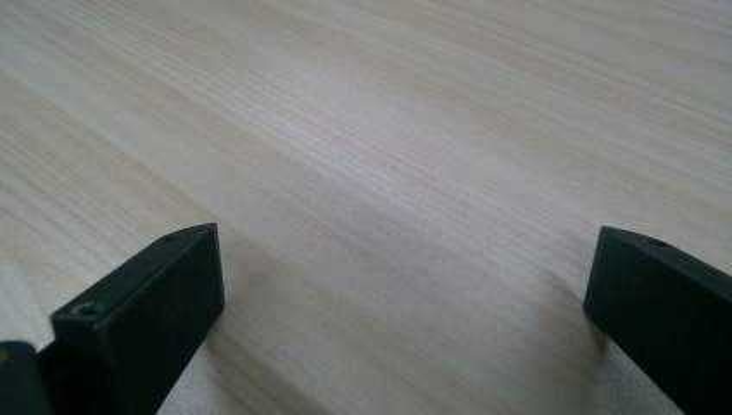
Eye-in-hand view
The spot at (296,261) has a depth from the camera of four inches.
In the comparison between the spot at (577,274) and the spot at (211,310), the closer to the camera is the spot at (211,310).
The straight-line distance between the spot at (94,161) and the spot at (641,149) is seven inches.
